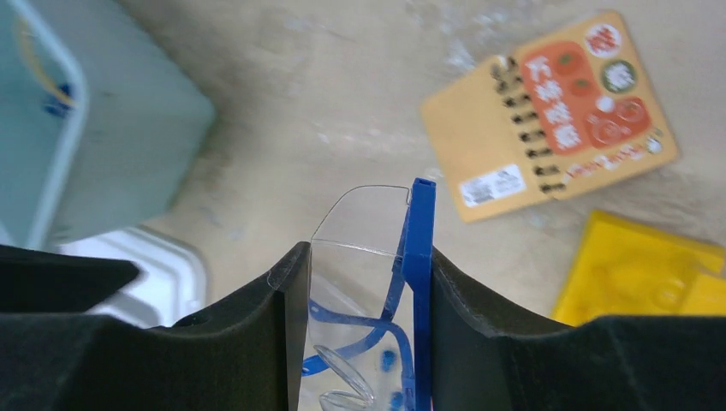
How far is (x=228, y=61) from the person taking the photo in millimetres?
385

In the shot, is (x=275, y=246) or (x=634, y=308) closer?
(x=634, y=308)

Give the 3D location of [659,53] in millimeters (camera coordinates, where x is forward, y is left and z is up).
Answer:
(235, -185, 101)

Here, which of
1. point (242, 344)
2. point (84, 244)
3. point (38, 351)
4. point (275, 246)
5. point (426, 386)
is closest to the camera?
point (38, 351)

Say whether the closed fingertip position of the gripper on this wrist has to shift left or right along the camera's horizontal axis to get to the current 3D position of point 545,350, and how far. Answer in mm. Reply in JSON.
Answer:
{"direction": "right", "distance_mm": 23}

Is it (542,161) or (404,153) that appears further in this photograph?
(404,153)

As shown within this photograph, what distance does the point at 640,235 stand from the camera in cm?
24.1

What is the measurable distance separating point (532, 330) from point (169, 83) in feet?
1.291

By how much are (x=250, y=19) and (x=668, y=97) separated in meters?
0.356

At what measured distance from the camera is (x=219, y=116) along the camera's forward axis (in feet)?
1.316

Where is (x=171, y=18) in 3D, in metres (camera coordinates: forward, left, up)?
(0.411, 0.222, 0.216)

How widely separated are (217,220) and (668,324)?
0.439 m

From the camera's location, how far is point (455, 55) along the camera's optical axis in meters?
0.288

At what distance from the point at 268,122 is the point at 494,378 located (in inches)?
14.04

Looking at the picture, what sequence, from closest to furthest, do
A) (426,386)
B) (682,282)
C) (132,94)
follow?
(426,386) < (682,282) < (132,94)

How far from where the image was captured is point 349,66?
32.8 cm

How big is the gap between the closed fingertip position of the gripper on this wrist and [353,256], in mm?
6

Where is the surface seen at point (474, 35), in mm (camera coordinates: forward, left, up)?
(280, -79, 133)

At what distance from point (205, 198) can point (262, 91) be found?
0.144 m

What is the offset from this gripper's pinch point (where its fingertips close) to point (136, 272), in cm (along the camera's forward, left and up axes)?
(7.3, 13.9, -2.2)

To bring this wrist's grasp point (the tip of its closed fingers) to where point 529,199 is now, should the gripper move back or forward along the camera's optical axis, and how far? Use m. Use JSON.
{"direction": "forward", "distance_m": 0.110}

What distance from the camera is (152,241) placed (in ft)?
1.509

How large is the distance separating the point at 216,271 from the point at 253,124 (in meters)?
0.181

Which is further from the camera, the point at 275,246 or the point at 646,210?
the point at 275,246

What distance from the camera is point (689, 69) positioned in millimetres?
230

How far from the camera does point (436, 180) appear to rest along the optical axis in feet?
1.013

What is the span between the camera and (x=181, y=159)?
403 millimetres
